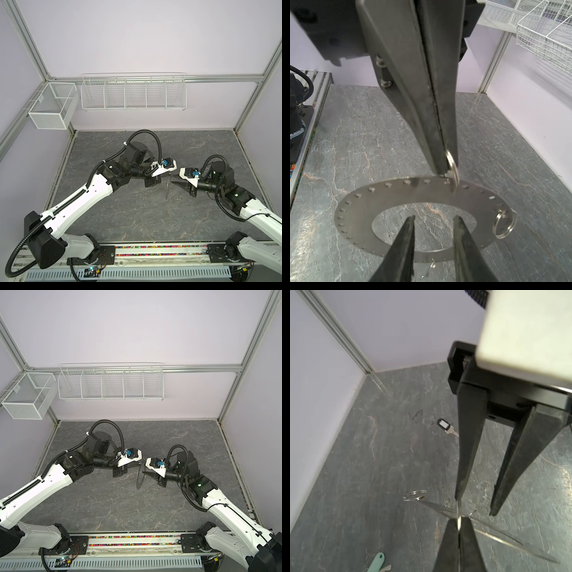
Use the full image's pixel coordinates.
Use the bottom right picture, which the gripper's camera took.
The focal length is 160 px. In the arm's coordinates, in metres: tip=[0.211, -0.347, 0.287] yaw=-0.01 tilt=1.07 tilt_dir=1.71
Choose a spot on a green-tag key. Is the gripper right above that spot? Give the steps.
Green-tag key: at (375, 565)
Going straight down, the gripper lands at: (494, 544)
Offset right in the picture ≈ -0.251 m
Offset up in the picture ≈ -0.035 m
Picture right, in the arm's axes = (cos(yaw), sin(yaw)) = (cos(-0.01), sin(-0.01)) = (1.000, -0.010)
Picture up, in the arm's axes = (-sin(yaw), cos(yaw)) = (0.010, 1.000)
Move = offset right × picture right + offset up × picture up = -0.251 × (1.000, -0.010) + (-0.035) × (0.010, 1.000) = (-0.251, -0.032) m
Target = tip + move = (0.211, -0.347) + (-0.251, -0.032) = (-0.040, -0.379) m
Distance to move = √((-0.251)² + (-0.032)²) = 0.253 m
Lined up (within 0.02 m)? 0.253 ≥ 0.02, so no
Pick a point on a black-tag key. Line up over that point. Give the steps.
Black-tag key: at (445, 424)
Going straight down, the gripper lands at: (494, 544)
Offset right in the picture ≈ -0.105 m
Offset up in the picture ≈ 0.280 m
Picture right, in the arm's axes = (cos(yaw), sin(yaw)) = (cos(-0.01), sin(-0.01)) = (1.000, -0.010)
Picture up, in the arm's axes = (-sin(yaw), cos(yaw)) = (0.010, 1.000)
Move = offset right × picture right + offset up × picture up = -0.105 × (1.000, -0.010) + 0.280 × (0.010, 1.000) = (-0.102, 0.281) m
Target = tip + move = (0.211, -0.347) + (-0.102, 0.281) = (0.109, -0.066) m
Distance to move = √((-0.102)² + 0.281²) = 0.299 m
Already lined up (within 0.02 m)? 0.299 ≥ 0.02, so no
